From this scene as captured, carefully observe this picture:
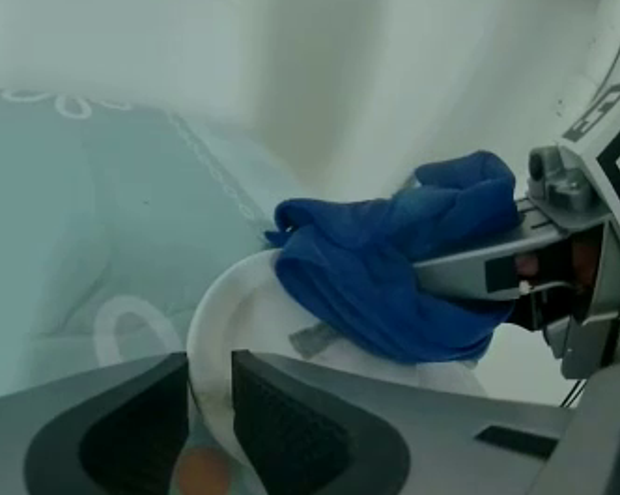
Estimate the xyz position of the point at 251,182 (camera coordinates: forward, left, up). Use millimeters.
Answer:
(271, 56, 65)

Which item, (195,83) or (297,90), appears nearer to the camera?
(195,83)

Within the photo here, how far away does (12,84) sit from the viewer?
151 millimetres

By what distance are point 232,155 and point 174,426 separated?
0.871ft

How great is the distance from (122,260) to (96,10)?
27.3 centimetres

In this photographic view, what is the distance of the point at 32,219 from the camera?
0.102 meters

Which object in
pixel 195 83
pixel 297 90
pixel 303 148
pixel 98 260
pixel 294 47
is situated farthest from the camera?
pixel 303 148

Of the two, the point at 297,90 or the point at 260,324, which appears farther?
the point at 297,90

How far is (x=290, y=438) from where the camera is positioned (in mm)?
78

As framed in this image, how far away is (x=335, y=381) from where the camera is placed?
8.6 cm

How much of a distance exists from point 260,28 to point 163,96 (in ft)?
0.523

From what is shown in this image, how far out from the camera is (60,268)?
102mm

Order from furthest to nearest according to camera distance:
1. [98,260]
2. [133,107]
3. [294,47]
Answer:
[294,47] > [133,107] > [98,260]

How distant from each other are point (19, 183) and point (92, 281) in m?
0.085

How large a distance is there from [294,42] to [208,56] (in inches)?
5.31

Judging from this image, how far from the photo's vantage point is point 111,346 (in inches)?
4.02

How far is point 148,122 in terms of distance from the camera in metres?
0.237

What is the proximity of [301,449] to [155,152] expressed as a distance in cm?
23.6

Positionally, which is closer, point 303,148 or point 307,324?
point 307,324

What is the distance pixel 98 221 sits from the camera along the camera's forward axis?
0.132 meters

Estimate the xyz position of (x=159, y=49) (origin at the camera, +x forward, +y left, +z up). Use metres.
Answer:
(0.244, 0.158, 0.231)

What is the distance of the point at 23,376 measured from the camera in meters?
0.069

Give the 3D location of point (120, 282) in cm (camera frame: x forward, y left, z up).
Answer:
(12.2, 9.4, -2.1)
